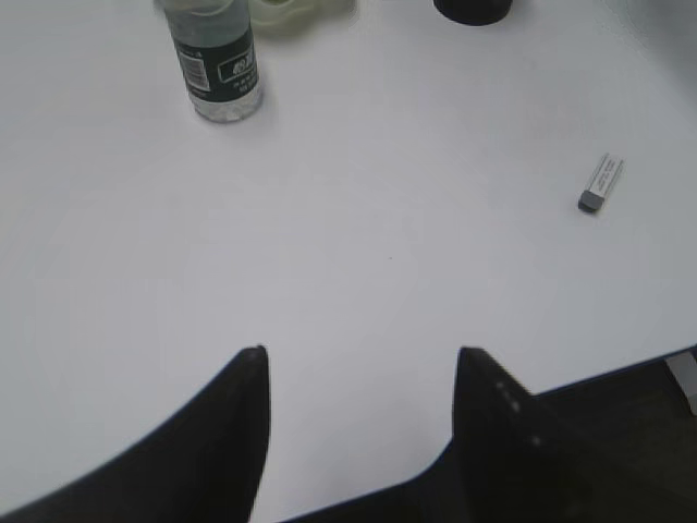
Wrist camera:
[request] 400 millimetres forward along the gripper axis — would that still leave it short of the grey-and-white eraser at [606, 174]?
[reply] No
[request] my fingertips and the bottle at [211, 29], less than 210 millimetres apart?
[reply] No
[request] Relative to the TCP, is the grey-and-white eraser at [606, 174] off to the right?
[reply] Yes
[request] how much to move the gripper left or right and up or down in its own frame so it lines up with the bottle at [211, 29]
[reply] Left 97 millimetres / up 77 millimetres
